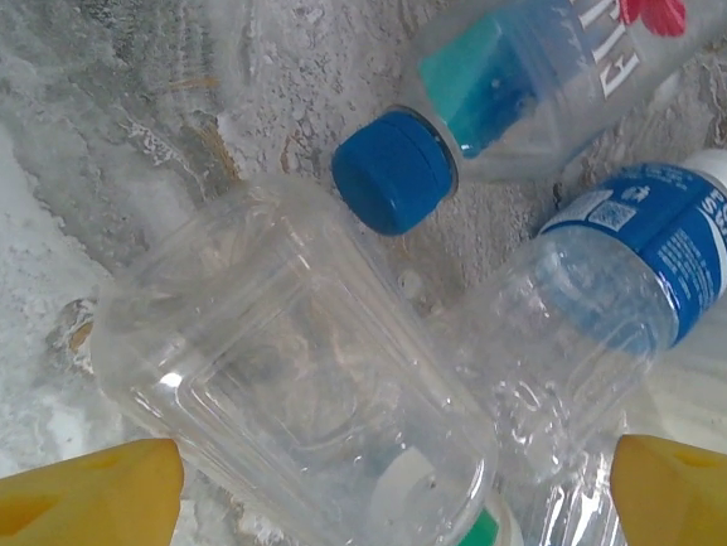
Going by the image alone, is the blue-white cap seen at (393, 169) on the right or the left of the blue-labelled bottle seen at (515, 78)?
left

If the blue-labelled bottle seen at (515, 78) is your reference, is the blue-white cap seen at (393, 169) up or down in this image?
down

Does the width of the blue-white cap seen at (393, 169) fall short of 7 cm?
Yep

